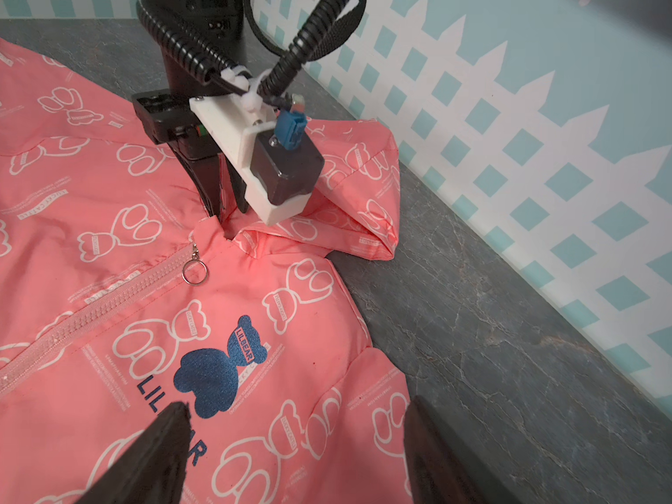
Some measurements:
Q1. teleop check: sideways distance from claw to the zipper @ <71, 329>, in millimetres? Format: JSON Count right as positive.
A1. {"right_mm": -160}

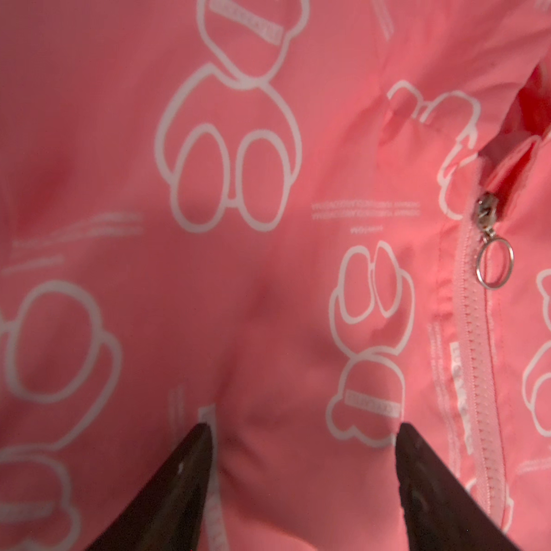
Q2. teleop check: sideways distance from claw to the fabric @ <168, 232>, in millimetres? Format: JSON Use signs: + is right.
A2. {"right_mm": -37}

